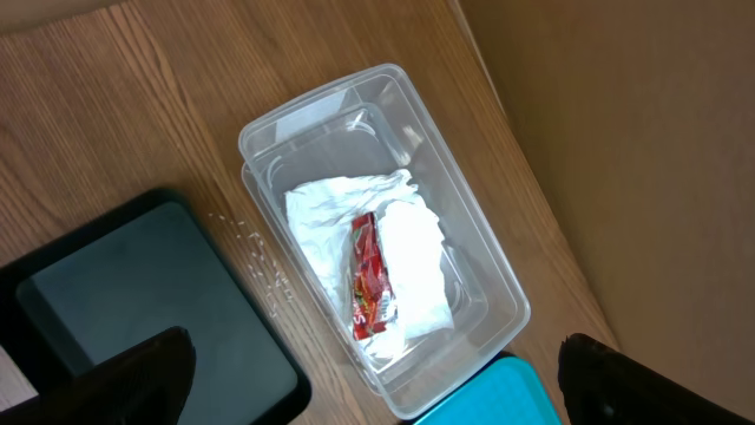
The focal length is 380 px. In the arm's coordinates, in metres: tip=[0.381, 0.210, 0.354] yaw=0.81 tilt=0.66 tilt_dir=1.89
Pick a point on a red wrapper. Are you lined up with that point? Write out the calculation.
Red wrapper: at (373, 299)
Where the gripper would land if lowered vertically: (267, 276)
Gap right in the picture ≈ 0.106 m
Gap up in the picture ≈ -0.020 m
Picture right, in the arm's axes = (cos(yaw), sin(yaw)) = (cos(0.81), sin(0.81)) = (0.689, 0.724)
Picture up, in the arm's axes = (-sin(yaw), cos(yaw)) = (-0.724, 0.689)
Move = gap right × picture right + gap up × picture up = 0.106 × (0.689, 0.724) + (-0.020) × (-0.724, 0.689) = (0.088, 0.063) m
Goal = tip + move = (0.381, 0.210) + (0.088, 0.063) = (0.469, 0.273) m
Length of the move = √(0.088² + 0.063²) = 0.108 m
Lined up (within 0.02 m)? 0.108 ≥ 0.02, so no
